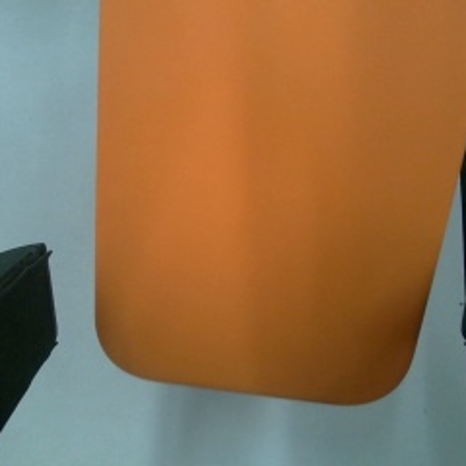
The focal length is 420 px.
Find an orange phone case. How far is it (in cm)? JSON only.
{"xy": [286, 105], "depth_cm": 7.3}
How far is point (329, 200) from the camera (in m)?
0.076
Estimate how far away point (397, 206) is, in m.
0.077
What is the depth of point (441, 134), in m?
0.080
